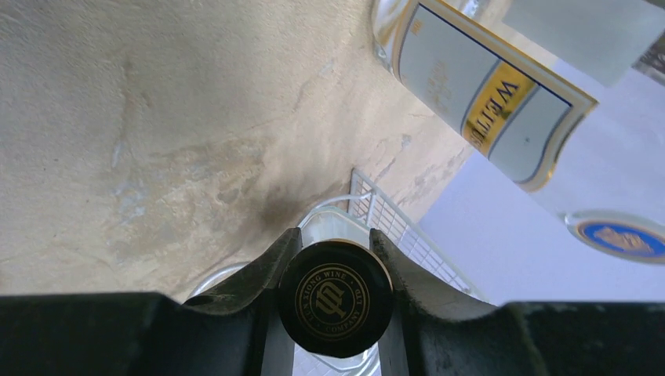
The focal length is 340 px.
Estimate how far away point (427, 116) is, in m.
0.301
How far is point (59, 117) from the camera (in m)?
0.105
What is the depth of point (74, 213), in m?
0.134
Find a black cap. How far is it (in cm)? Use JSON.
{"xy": [336, 286], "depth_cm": 9.7}
